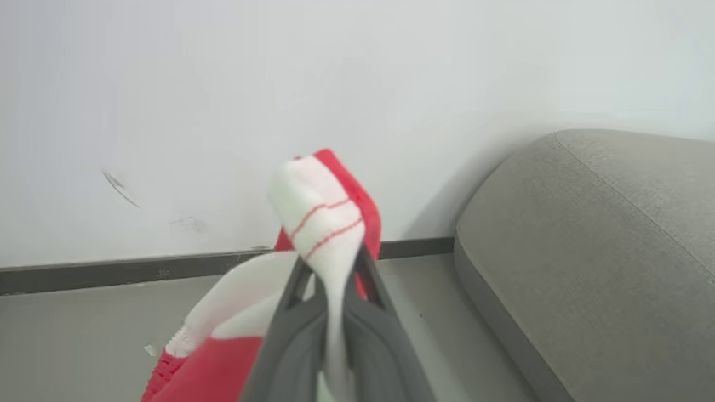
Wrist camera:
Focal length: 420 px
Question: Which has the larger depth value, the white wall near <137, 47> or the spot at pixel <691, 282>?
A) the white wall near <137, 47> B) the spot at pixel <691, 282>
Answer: B)

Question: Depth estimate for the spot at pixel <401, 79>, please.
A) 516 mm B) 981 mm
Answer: A)

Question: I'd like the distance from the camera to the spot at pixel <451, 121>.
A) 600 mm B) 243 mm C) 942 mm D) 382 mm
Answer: A)

